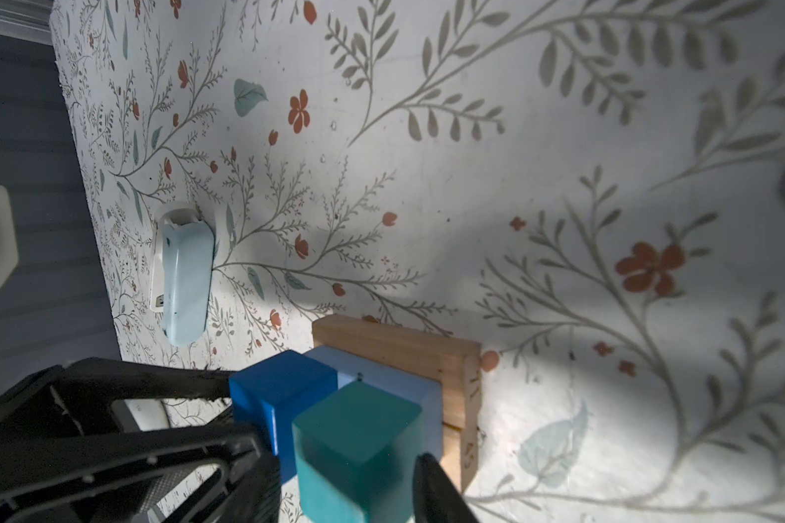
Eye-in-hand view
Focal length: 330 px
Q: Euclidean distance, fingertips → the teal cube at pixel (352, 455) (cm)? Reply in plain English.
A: Right now, the teal cube at pixel (352, 455) is 1.2 centimetres from the gripper tips.
